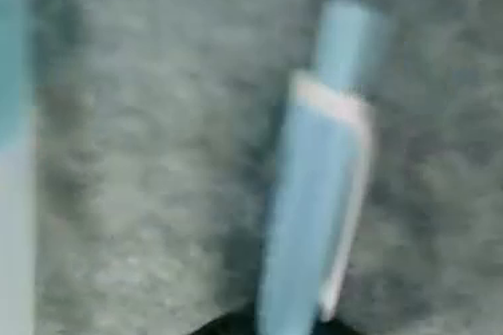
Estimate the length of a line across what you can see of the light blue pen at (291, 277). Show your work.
True span: about 1.5 cm
Edge pixels: (260, 272), (341, 285)
Span in pixels = sqrt((341 - 260)^2 + (285 - 272)^2) = 82 px
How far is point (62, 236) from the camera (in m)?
0.110
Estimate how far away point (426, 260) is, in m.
0.110
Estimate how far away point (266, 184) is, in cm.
10.3
